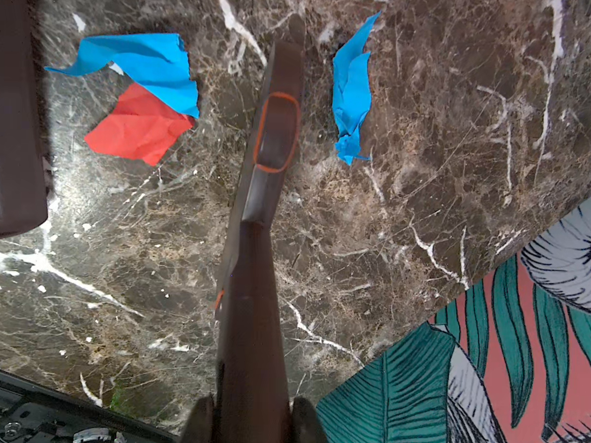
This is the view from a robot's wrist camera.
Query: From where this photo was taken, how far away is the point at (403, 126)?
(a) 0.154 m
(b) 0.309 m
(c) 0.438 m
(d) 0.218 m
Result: (b) 0.309 m
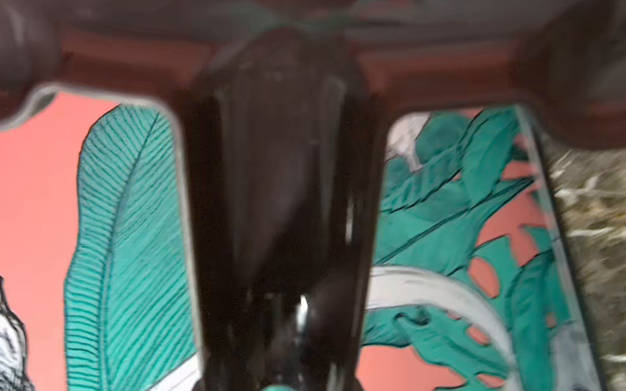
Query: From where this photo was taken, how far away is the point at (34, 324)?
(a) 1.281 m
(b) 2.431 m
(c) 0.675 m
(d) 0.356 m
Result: (d) 0.356 m
